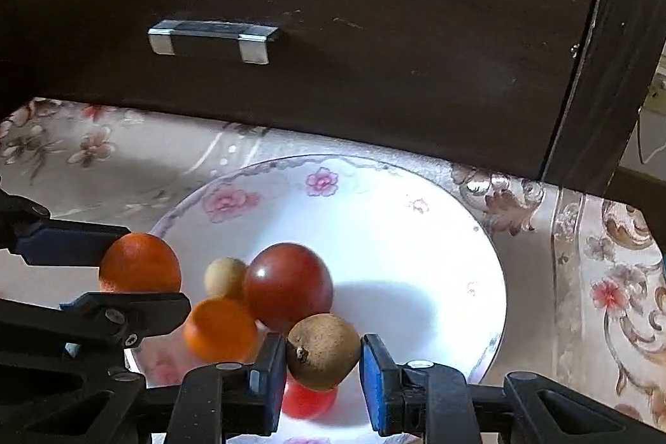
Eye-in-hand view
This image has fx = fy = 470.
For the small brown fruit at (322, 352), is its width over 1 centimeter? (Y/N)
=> Y
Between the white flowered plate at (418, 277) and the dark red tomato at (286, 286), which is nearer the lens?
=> the dark red tomato
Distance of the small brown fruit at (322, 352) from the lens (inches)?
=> ~5.2 inches
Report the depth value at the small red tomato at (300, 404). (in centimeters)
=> ~18.3 centimeters
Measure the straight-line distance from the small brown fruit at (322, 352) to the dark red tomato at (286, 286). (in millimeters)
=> ~78 millimeters
